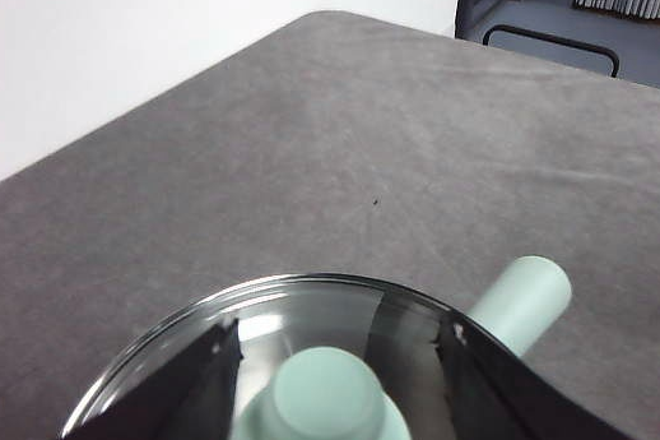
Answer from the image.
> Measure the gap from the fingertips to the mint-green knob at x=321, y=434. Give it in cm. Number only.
3.3
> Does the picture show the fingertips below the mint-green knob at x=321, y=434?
no
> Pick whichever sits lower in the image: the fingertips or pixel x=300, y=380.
pixel x=300, y=380
